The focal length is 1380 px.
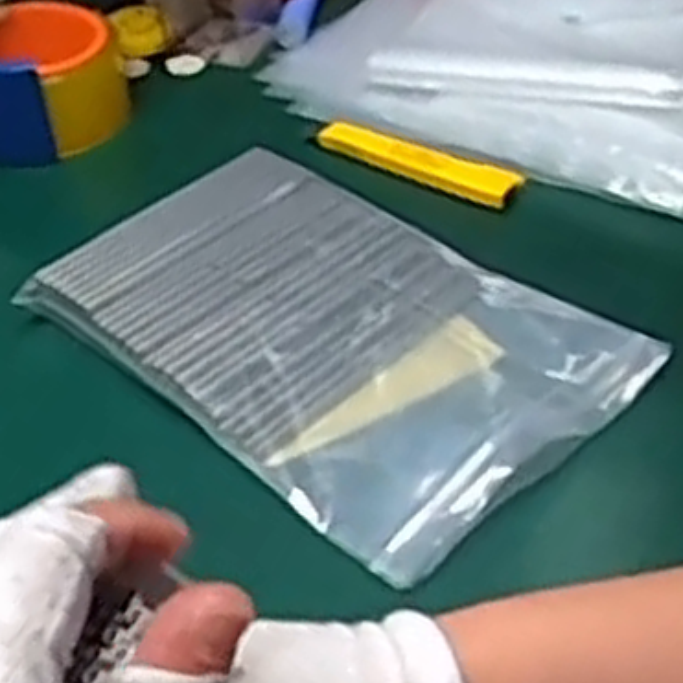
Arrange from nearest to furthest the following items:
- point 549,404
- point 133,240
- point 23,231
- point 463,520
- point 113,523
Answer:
point 113,523, point 463,520, point 549,404, point 133,240, point 23,231

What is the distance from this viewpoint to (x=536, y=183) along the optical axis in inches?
26.08

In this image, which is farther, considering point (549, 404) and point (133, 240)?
point (133, 240)

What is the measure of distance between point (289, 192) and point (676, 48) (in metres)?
0.205

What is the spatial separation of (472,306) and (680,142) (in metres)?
0.142

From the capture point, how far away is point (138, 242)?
2.067 ft

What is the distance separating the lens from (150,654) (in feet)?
0.953

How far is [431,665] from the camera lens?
1.245 feet

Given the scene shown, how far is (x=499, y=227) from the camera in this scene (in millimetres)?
671

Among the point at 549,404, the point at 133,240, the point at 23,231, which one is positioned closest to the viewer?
the point at 549,404

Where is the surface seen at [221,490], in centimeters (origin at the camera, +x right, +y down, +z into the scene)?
(-4.6, 5.7, 53.7)

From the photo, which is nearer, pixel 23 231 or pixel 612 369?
pixel 612 369

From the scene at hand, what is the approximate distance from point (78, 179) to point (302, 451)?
25.6 centimetres

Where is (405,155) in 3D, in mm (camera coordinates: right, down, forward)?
(32, -94, 691)

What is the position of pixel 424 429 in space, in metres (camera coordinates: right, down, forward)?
(0.032, 0.034, 0.540)

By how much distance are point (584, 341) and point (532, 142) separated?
6.03 inches

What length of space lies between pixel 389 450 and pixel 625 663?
159 mm

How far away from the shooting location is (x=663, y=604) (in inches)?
15.69

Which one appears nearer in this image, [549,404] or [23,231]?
[549,404]

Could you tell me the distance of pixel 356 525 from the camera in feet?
1.659

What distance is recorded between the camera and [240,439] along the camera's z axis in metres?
0.544

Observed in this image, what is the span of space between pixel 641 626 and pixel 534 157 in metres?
0.332

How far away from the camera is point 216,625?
289 millimetres
